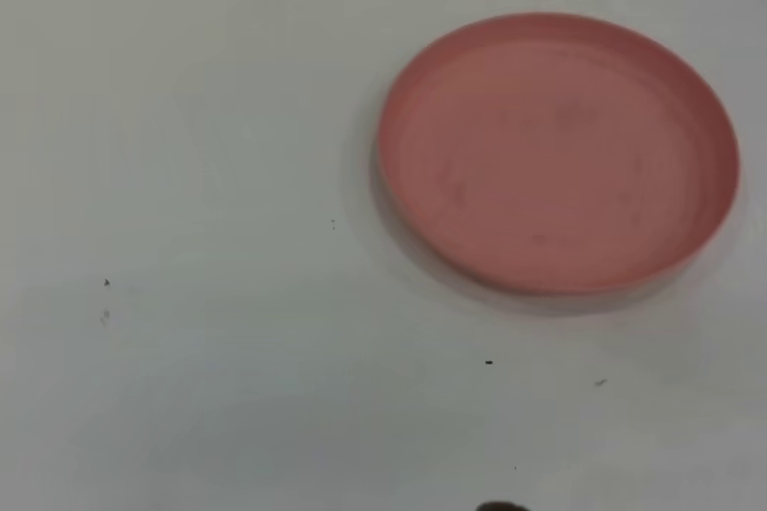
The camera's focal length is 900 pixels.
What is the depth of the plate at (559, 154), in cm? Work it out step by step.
Real span ~ 20.3 cm
Edges: (379, 153), (738, 153)
Span in the image = 738 - 379 = 359 px
Depth = focal length * real span / span in the image = 900 * 20.3 / 359 = 50.9 cm
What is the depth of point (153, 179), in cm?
52.9
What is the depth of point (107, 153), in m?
0.54
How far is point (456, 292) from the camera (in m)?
0.49
